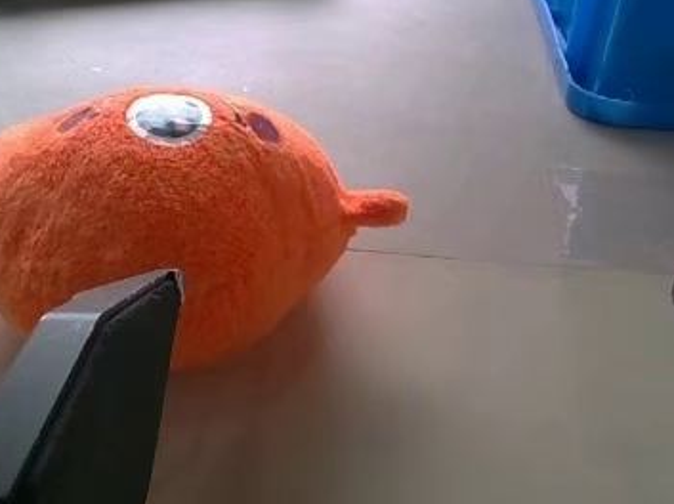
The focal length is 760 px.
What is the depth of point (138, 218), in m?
0.151
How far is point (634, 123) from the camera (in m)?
0.301
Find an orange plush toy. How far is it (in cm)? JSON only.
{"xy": [149, 212], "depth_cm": 15.1}
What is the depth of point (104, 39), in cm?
35.9
